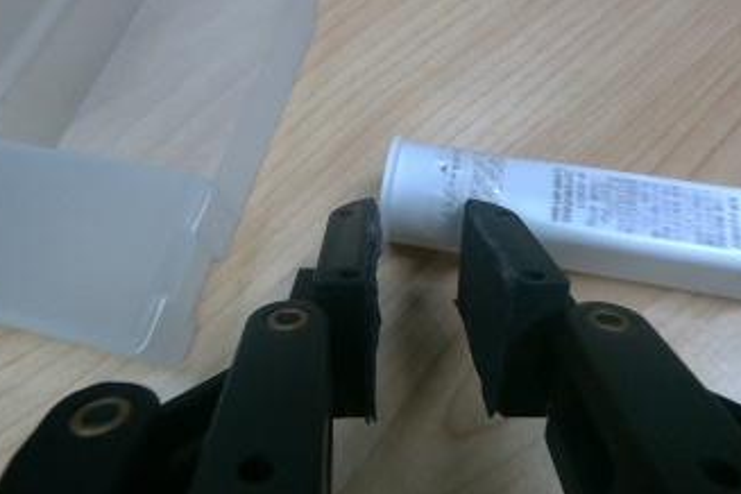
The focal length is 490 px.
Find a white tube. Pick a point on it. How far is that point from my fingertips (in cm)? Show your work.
Where the fingertips would meet: at (415, 259), depth ≈ 11.4 cm
White tube: at (671, 232), depth ≈ 10.6 cm
Forward = object depth − fingertip depth = 10.6 − 11.4 = -0.8 cm
Right of the fingertips ≈ 5.5 cm
Down from the fingertips ≈ -0.6 cm
Total distance = √(forward² + right² + down²) = √((-0.8)² + 5.5² + (-0.6)²) = 5.6 cm
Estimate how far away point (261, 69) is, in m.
0.16
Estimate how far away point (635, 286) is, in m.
0.12
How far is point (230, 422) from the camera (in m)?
0.05
